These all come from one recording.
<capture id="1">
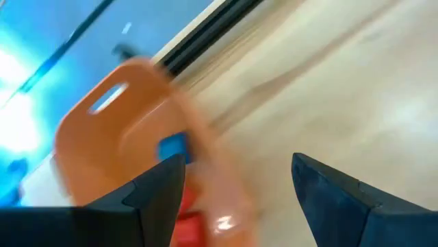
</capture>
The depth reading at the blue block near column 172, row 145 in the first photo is 9.7 inches.
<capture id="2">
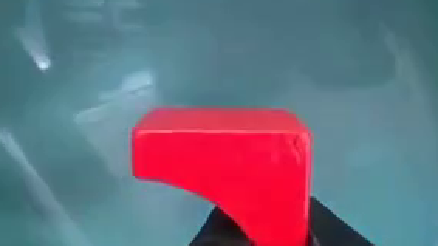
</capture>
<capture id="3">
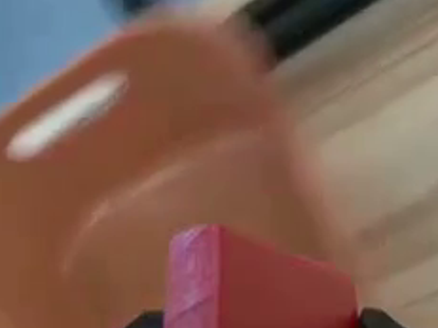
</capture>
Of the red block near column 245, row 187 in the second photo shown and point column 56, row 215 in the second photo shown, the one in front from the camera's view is the red block near column 245, row 187 in the second photo shown.
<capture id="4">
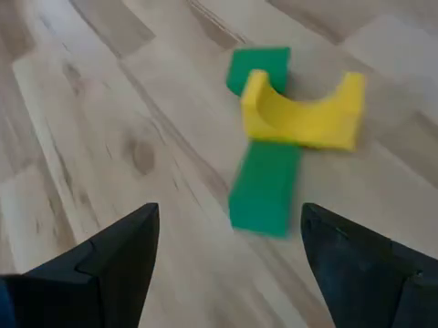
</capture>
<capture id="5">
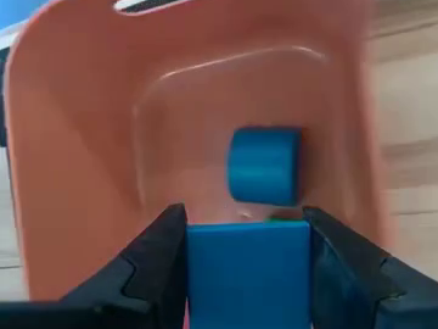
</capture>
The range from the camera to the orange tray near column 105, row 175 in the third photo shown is 9.9 inches.
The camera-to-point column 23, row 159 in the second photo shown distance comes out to 5.6 inches.
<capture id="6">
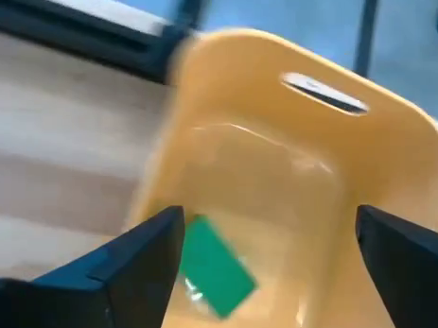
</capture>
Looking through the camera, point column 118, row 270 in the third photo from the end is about 2.6 inches away.
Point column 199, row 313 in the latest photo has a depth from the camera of 7.1 inches.
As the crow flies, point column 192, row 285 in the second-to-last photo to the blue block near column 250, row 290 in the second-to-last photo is 0.5 inches.
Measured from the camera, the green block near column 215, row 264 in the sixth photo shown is 6.5 inches away.
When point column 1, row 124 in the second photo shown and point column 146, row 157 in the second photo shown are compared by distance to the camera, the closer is point column 146, row 157 in the second photo shown.
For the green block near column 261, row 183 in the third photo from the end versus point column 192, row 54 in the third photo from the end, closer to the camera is the green block near column 261, row 183 in the third photo from the end.
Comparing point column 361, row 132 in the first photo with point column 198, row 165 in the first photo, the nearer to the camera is point column 361, row 132 in the first photo.
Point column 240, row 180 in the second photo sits 3.3 inches from the camera.
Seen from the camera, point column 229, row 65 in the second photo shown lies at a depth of 5.2 inches.
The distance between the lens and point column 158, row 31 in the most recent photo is 7.3 inches.
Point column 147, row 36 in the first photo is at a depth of 54.2 inches.
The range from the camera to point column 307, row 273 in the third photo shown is 3.7 inches.
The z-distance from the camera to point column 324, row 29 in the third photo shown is 9.7 inches.
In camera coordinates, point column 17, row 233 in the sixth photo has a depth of 6.7 inches.
